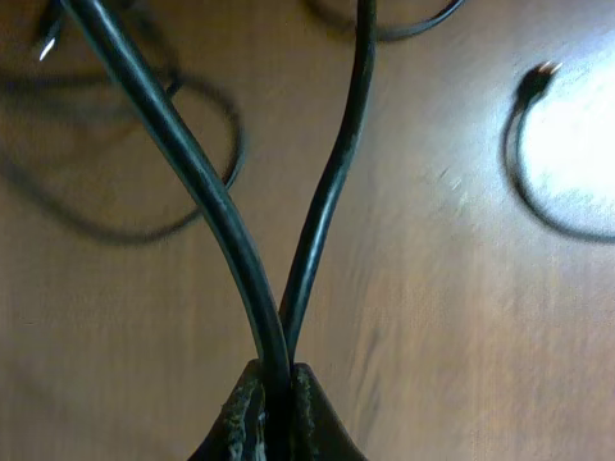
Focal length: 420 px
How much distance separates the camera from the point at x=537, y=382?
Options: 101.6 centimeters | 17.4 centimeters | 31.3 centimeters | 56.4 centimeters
31.3 centimeters

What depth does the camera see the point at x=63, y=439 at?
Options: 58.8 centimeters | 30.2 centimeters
30.2 centimeters

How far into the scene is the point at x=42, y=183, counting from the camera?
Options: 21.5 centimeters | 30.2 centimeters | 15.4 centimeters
30.2 centimeters

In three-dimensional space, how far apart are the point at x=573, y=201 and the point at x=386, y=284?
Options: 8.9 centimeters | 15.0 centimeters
15.0 centimeters

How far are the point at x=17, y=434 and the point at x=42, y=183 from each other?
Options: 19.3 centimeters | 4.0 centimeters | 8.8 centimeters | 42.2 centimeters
19.3 centimeters

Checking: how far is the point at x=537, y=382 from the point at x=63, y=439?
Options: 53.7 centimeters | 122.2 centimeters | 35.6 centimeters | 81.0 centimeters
35.6 centimeters

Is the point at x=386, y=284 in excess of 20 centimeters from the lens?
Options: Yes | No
Yes

